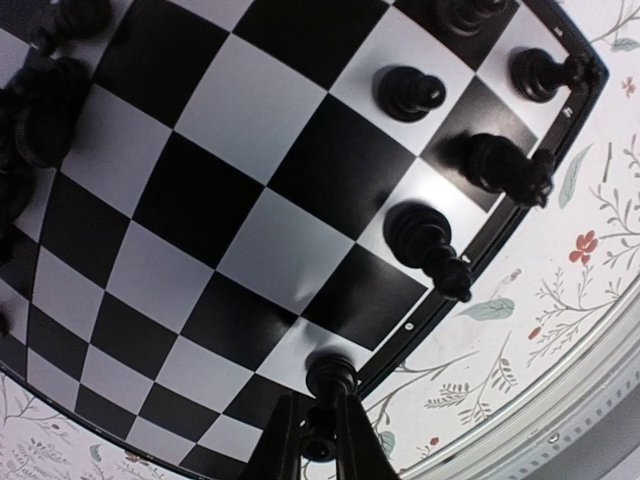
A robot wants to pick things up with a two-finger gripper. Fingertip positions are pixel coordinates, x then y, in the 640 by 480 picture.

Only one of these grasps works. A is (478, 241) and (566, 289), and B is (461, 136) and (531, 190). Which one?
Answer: B

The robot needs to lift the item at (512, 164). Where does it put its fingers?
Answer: [[427, 129], [550, 205]]

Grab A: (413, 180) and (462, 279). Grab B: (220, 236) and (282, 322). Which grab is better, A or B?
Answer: A

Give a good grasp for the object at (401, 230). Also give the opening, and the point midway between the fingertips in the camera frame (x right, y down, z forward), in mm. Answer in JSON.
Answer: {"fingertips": [[370, 285], [477, 201]], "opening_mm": 40, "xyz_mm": [31, 2, 95]}

